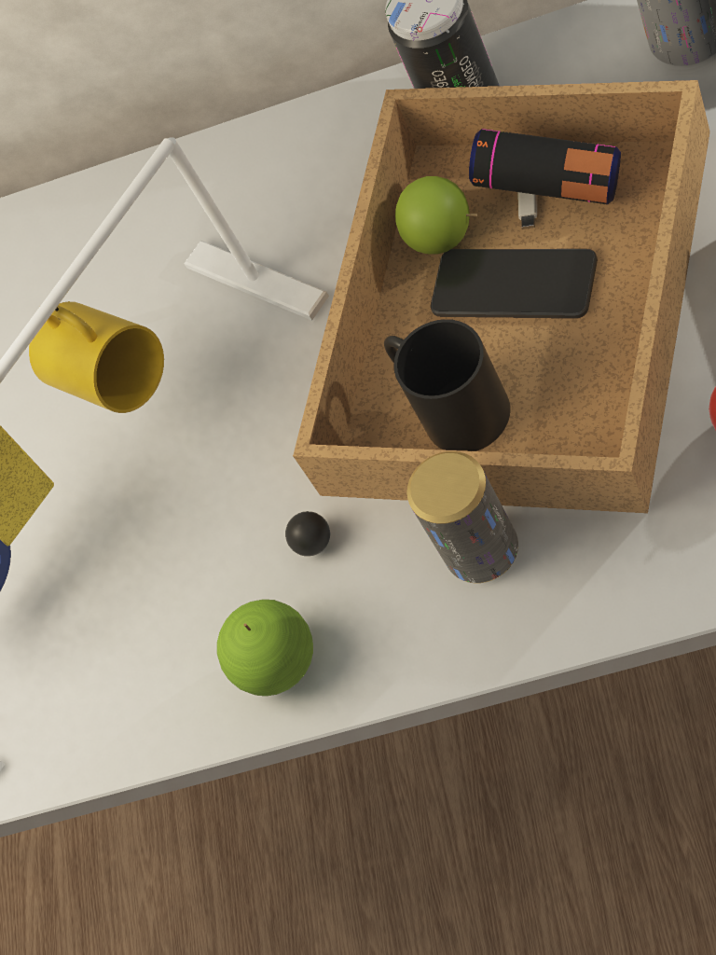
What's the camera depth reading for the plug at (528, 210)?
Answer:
roughly 1.8 meters
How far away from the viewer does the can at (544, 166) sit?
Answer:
roughly 1.7 meters
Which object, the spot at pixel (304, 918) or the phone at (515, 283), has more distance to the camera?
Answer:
the spot at pixel (304, 918)
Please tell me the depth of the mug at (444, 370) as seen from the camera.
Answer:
roughly 1.7 meters
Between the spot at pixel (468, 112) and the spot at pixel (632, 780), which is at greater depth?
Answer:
the spot at pixel (632, 780)
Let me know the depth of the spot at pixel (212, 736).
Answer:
roughly 1.6 meters
